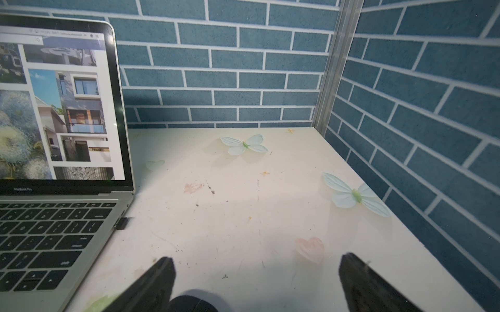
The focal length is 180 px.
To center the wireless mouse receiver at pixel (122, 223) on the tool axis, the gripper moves 6.5 in to the left and 3.0 in down.
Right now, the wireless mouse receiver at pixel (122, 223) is 8.2 in from the gripper tips.
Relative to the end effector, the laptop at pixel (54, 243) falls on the left.
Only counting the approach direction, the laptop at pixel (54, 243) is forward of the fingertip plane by 2.9 in.
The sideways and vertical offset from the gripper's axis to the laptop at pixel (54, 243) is 8.8 in to the left and 3.0 in down.
